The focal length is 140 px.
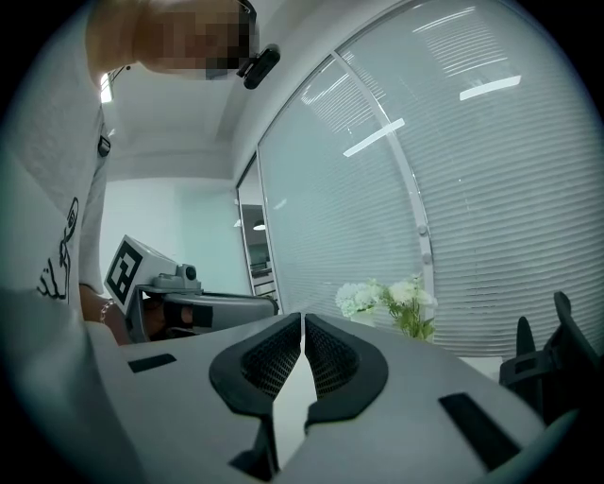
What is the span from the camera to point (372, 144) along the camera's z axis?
50.2 cm

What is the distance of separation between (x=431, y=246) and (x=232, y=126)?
3.081 meters

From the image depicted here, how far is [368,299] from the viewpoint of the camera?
310 mm

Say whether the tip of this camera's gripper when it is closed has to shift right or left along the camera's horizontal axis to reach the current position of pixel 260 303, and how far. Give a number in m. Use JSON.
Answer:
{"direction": "left", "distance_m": 0.030}

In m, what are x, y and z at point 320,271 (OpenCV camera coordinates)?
(0.106, 0.175, 0.820)

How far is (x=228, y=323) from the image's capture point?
9.9cm

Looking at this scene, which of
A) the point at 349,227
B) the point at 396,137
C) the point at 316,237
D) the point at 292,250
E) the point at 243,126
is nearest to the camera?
the point at 396,137

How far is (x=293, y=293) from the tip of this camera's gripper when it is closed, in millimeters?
1017

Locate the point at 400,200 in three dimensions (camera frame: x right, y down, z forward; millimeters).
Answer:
(365, -153, 456)

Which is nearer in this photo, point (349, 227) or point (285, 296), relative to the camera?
point (349, 227)

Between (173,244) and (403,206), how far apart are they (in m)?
2.252

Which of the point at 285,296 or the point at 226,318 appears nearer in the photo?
the point at 226,318

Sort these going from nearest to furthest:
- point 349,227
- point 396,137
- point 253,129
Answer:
point 396,137, point 349,227, point 253,129

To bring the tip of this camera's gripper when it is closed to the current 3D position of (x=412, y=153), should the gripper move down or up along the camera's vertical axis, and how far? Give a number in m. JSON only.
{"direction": "up", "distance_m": 0.372}

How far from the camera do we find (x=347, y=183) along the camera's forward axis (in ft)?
2.059

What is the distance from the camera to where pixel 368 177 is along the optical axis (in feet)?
1.789

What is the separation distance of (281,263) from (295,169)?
726 mm

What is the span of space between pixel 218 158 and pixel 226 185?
1.917 ft

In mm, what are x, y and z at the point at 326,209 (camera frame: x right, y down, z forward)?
(127, -175, 746)

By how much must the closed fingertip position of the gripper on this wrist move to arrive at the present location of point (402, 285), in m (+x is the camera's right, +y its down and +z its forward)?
(0.244, 0.049, 0.182)

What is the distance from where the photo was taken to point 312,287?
34.87 inches

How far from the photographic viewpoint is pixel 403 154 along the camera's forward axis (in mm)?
412

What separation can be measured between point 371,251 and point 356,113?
0.662m

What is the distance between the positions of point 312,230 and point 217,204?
1759mm

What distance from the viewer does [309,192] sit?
837mm

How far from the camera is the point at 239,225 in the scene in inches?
80.28

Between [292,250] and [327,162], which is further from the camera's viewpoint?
[292,250]
